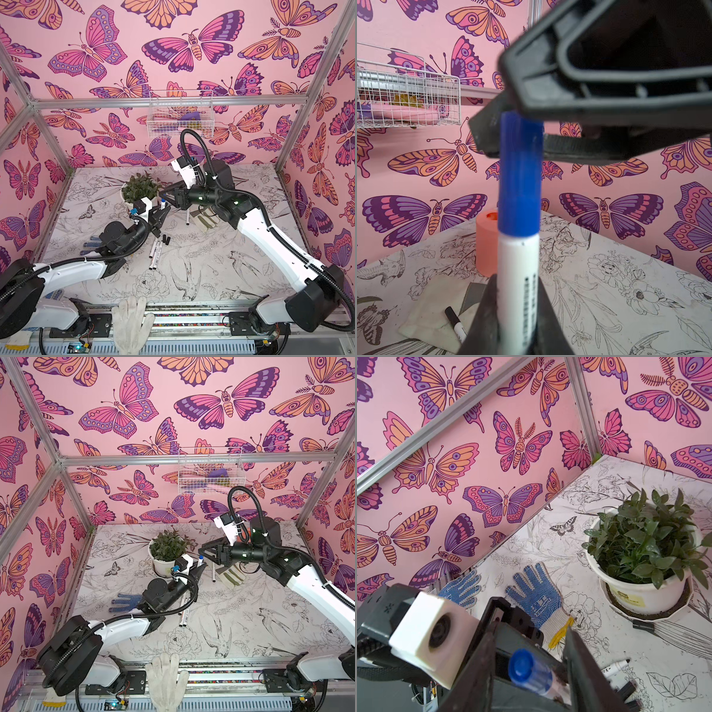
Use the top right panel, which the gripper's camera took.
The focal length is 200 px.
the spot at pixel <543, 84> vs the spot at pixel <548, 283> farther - The spot at pixel <548, 283>
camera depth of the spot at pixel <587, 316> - 404 millimeters
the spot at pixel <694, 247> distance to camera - 581 millimeters
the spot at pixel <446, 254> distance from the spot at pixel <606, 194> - 519 millimeters
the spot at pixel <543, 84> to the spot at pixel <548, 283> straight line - 487 millimeters
